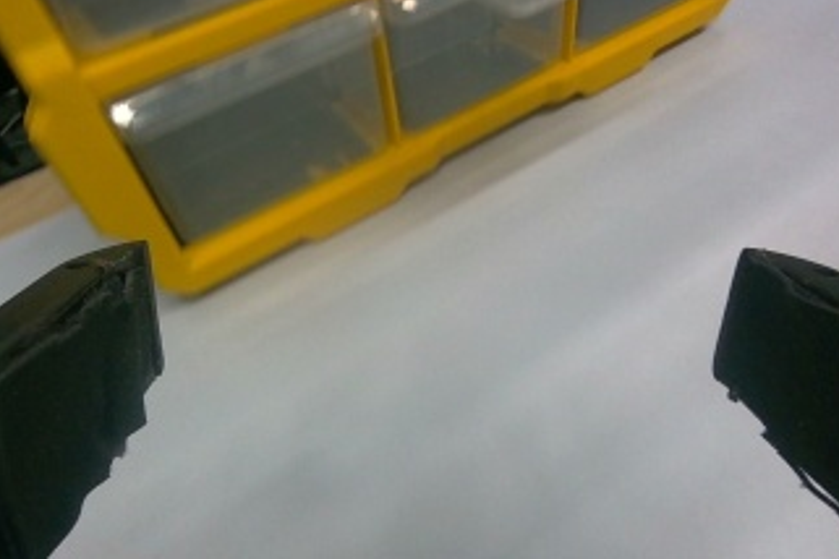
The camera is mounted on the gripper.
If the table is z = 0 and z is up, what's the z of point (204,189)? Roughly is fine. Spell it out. Five centimetres
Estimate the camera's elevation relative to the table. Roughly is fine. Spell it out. Twenty-one centimetres
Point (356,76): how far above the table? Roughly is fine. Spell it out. Seven centimetres
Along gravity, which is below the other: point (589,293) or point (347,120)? Point (589,293)
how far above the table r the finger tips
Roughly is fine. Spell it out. Twelve centimetres
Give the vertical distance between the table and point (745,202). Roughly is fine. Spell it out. Zero centimetres
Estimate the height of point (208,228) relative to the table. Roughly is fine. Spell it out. Three centimetres
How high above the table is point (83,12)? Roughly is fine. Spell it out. Fourteen centimetres
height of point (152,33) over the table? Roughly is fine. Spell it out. Twelve centimetres
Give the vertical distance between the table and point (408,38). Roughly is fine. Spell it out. Eight centimetres
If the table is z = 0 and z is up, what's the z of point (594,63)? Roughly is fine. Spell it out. Two centimetres
